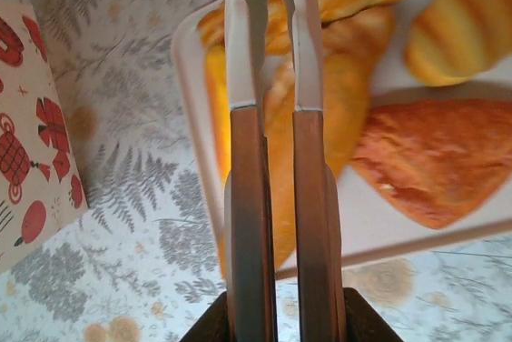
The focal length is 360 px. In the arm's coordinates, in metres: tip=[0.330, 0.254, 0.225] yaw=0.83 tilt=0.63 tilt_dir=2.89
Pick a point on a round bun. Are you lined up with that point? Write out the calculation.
Round bun: at (471, 30)
Spot straight below the gripper: (288, 306)
Error right in the picture: about 0.077 m
Error up in the picture: about 0.145 m
Picture right, in the arm's axes = (cos(yaw), sin(yaw)) = (cos(0.83), sin(0.83)) = (0.675, 0.738)
Picture up, in the arm's axes = (-sin(yaw), cos(yaw)) = (-0.738, 0.675)
Move = error right * picture right + error up * picture up = 0.077 * (0.675, 0.738) + 0.145 * (-0.738, 0.675) = (-0.055, 0.155) m
Goal = tip + move = (0.330, 0.254) + (-0.055, 0.155) = (0.275, 0.409) m
Distance to move = sqrt((-0.055)^2 + 0.155^2) = 0.164 m
Lined up (within 0.02 m)? 0.164 >= 0.02, so no
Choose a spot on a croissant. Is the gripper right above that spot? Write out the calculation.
Croissant: at (453, 154)
Spot straight below the gripper: (288, 306)
Error right in the picture: about 0.062 m
Error up in the picture: about 0.064 m
Picture right, in the arm's axes = (cos(yaw), sin(yaw)) = (cos(0.83), sin(0.83)) = (0.675, 0.738)
Picture up, in the arm's axes = (-sin(yaw), cos(yaw)) = (-0.738, 0.675)
Move = error right * picture right + error up * picture up = 0.062 * (0.675, 0.738) + 0.064 * (-0.738, 0.675) = (-0.005, 0.089) m
Goal = tip + move = (0.330, 0.254) + (-0.005, 0.089) = (0.325, 0.343) m
Distance to move = sqrt((-0.005)^2 + 0.089^2) = 0.089 m
Lined up (within 0.02 m)? 0.089 >= 0.02, so no
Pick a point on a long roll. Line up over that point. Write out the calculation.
Long roll: at (342, 112)
Spot straight below the gripper: (288, 306)
Error right in the picture: about -0.007 m, after correcting for the viewing angle (in raw pixels, the point is right of the landing spot)
Error up in the picture: about 0.092 m
Picture right, in the arm's axes = (cos(yaw), sin(yaw)) = (cos(0.83), sin(0.83)) = (0.675, 0.738)
Picture up, in the arm's axes = (-sin(yaw), cos(yaw)) = (-0.738, 0.675)
Move = error right * picture right + error up * picture up = -0.007 * (0.675, 0.738) + 0.092 * (-0.738, 0.675) = (-0.073, 0.057) m
Goal = tip + move = (0.330, 0.254) + (-0.073, 0.057) = (0.257, 0.311) m
Distance to move = sqrt((-0.073)^2 + 0.057^2) = 0.093 m
Lined up before moving (within 0.02 m)? 0.093 >= 0.02, so no
